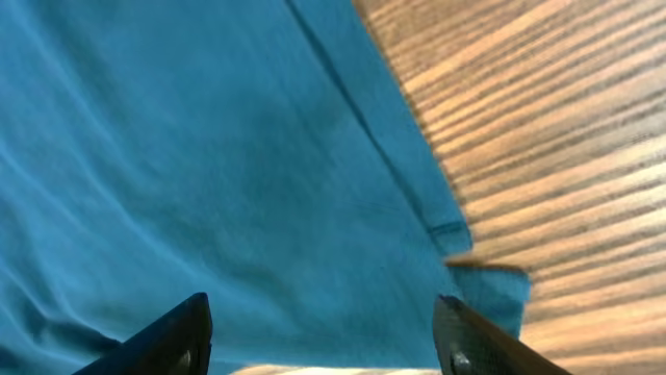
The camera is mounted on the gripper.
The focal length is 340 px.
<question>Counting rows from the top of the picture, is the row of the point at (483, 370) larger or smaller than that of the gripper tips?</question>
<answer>The row number is larger for the point at (483, 370).</answer>
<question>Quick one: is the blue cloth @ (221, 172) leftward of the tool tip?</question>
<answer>yep</answer>
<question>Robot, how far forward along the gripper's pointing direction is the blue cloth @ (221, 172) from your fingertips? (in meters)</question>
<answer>Close to 0.068m.</answer>
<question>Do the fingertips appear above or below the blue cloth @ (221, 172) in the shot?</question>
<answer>In the shot, the fingertips are below the blue cloth @ (221, 172).</answer>
